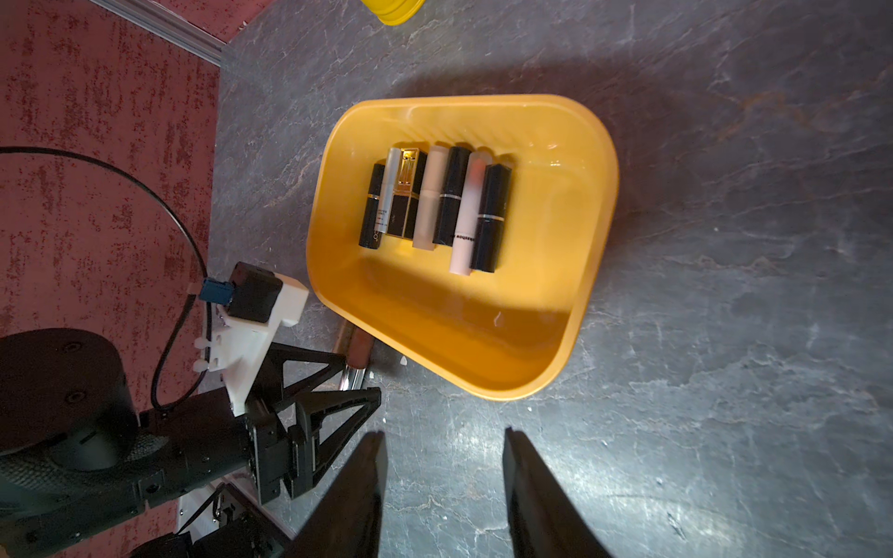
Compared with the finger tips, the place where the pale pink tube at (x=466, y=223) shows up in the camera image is higher.
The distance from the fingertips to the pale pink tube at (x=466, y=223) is 7 inches.
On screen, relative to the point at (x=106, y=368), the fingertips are lower.
